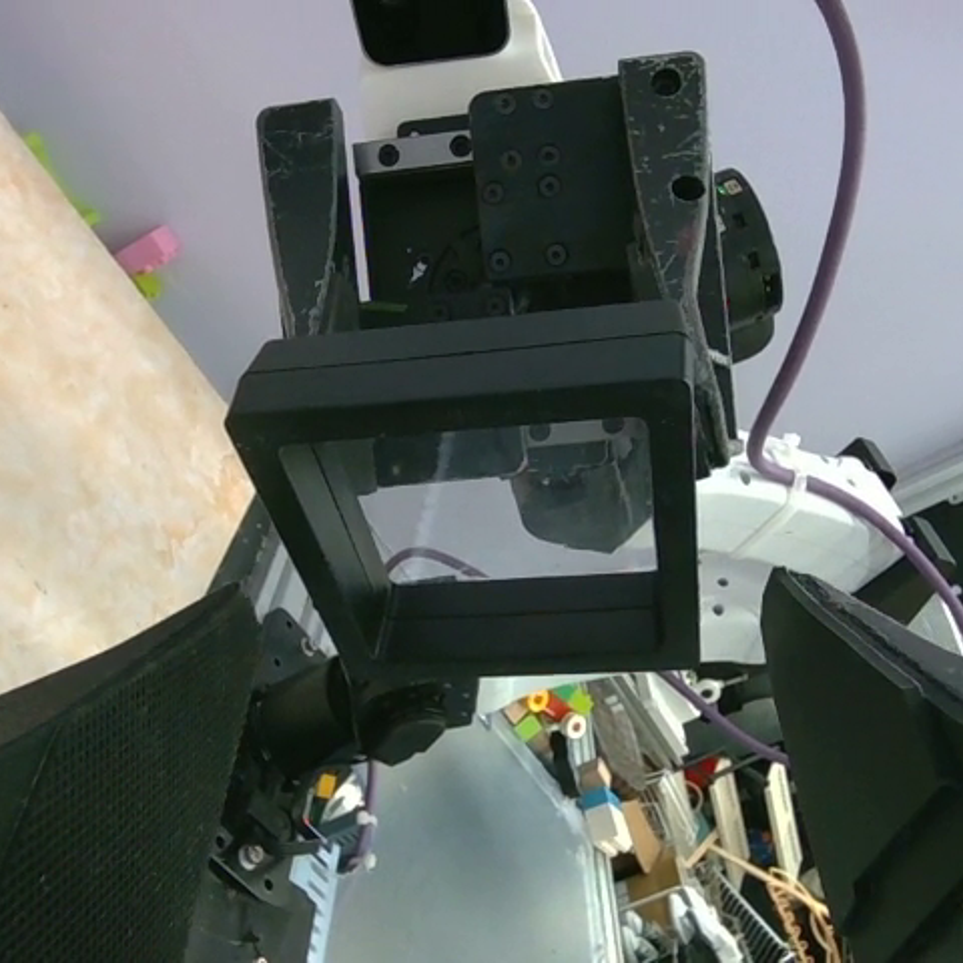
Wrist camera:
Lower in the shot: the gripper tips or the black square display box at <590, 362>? The gripper tips.
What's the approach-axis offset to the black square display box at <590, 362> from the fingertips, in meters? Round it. Roughly 0.01 meters.
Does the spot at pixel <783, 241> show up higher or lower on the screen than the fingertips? Higher.
